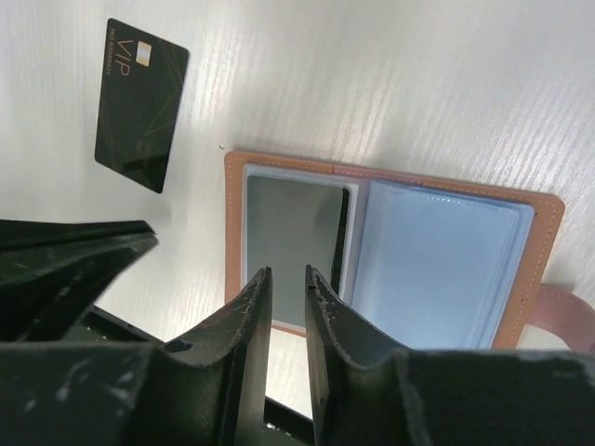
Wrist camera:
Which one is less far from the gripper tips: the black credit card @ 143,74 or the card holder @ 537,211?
the card holder
